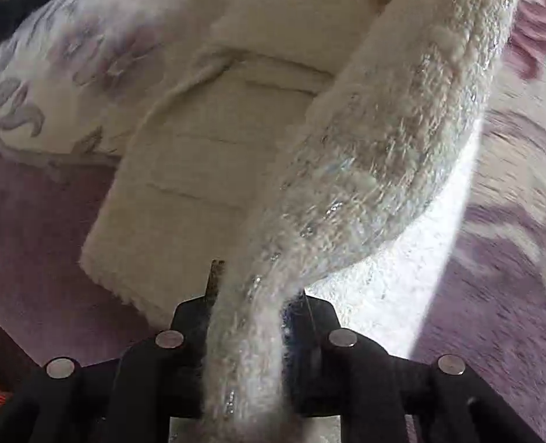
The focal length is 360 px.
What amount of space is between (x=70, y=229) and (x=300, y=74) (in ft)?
0.864

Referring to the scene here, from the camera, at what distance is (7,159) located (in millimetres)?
376

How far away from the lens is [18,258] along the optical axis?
0.327m

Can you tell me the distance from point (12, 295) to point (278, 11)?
0.411 m

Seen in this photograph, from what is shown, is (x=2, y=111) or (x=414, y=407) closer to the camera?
(x=414, y=407)

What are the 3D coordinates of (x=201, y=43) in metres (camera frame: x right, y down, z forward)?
(-0.073, -0.184, 0.331)

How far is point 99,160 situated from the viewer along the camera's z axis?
32.8 cm

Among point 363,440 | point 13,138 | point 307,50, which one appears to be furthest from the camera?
point 13,138

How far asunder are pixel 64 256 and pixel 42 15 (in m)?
0.445

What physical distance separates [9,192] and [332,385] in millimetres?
447

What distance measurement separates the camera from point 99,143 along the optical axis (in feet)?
1.095

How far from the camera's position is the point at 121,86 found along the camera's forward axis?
34.7cm

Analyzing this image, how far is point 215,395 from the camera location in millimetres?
77

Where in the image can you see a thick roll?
[422, 107]

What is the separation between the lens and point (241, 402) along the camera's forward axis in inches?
3.05

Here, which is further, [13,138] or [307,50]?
[13,138]

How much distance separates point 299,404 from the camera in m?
0.078

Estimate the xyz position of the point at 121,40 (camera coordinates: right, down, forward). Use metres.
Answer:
(-0.185, -0.219, 0.367)

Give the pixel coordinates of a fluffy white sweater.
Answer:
(247, 54)
